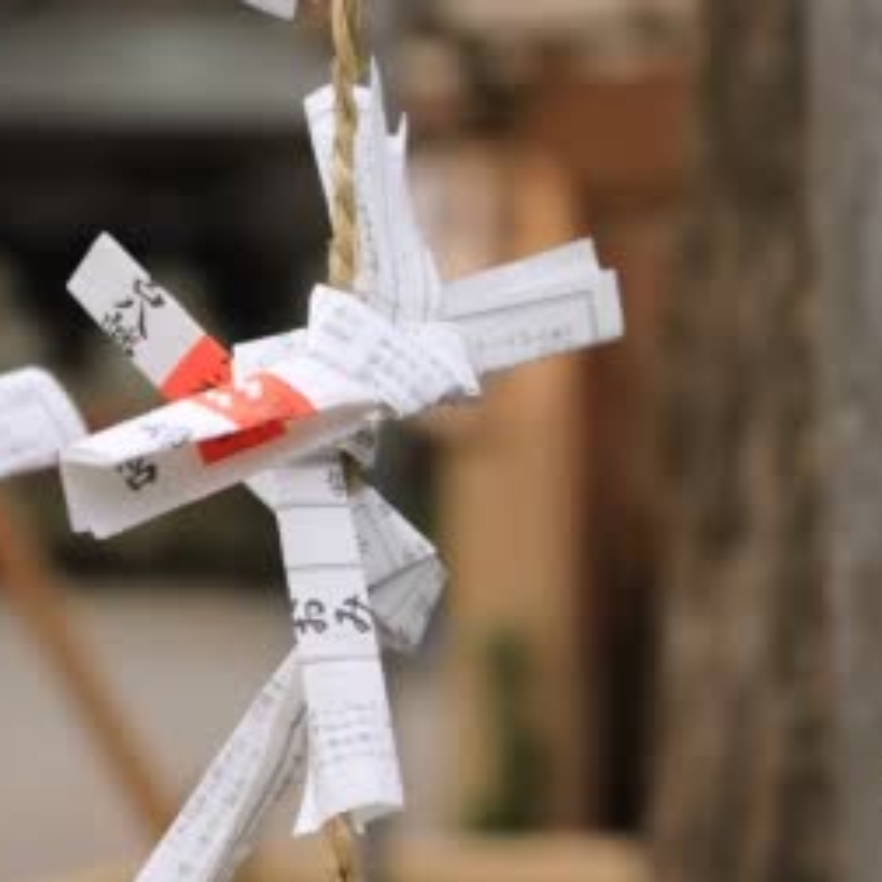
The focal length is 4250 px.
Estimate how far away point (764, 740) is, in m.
1.843
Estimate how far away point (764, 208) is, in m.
1.781
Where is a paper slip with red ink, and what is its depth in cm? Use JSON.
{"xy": [260, 418], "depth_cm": 77.2}
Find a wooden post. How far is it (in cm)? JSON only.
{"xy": [516, 624], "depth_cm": 339.1}
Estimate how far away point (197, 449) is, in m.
0.776
